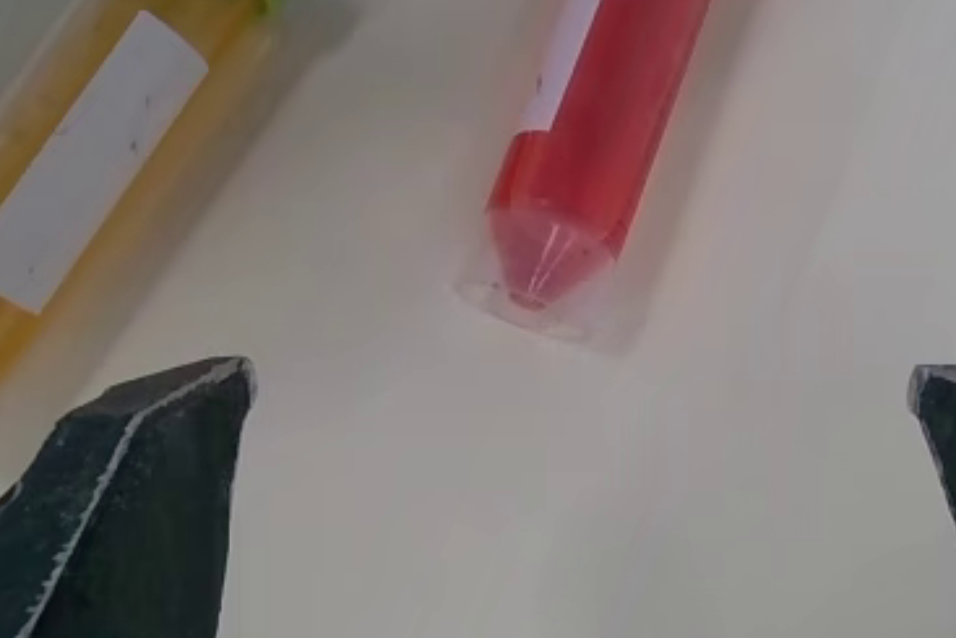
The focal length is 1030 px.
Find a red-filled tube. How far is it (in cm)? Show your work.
Position in the image: (616, 45)
Endpoints: (558, 20), (687, 69)
Apparent size = sqrt((687 - 558)^2 + (69 - 20)^2) = 138 px
Actual size ≈ 3.0 cm
Depth = focal length * actual size / apparent size = 1030 * 3.0 / 138 = 22.4 cm
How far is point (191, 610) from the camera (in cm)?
8.1
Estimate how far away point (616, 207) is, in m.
0.207
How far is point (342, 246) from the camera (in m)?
0.209
